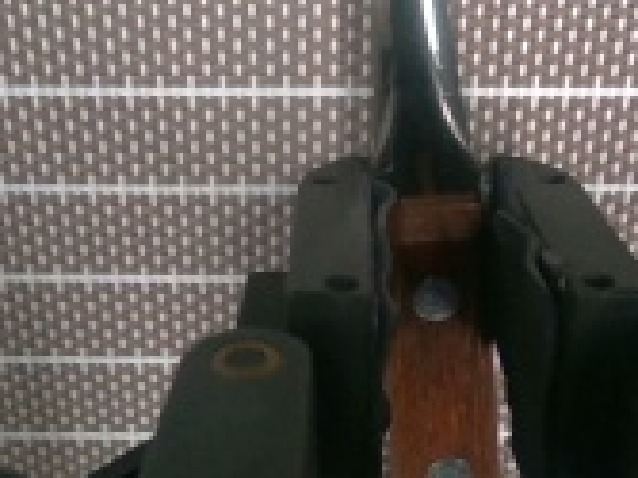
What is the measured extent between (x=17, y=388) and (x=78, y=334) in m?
0.014

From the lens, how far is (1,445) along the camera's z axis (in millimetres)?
130

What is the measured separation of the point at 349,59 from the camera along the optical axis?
0.098 metres

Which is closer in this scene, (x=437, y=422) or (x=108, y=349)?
(x=437, y=422)

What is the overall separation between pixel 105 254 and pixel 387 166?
0.149 ft

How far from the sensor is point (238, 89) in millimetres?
104

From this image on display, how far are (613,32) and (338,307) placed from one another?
0.054 m

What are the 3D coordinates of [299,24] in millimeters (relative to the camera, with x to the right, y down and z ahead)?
(-2, -26, 100)

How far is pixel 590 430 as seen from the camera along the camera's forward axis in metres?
0.077

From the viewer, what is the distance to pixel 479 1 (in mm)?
98

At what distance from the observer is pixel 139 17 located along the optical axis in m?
0.100

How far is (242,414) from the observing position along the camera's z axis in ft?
0.212

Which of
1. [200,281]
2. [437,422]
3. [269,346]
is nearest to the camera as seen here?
[269,346]

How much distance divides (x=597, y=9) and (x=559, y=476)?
2.17 inches

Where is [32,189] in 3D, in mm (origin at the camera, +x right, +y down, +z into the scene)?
(-37, -7, 110)

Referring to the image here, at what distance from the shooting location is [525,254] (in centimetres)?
7.9

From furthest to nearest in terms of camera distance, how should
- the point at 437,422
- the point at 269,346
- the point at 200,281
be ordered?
the point at 200,281, the point at 437,422, the point at 269,346

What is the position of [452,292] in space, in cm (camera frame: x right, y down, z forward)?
(1.4, 0.6, 8.9)

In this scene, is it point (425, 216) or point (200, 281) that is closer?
point (425, 216)

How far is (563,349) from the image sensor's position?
0.243 ft

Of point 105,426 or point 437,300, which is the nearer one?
point 437,300

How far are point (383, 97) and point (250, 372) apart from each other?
0.035m

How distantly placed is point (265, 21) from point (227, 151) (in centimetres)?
1.8
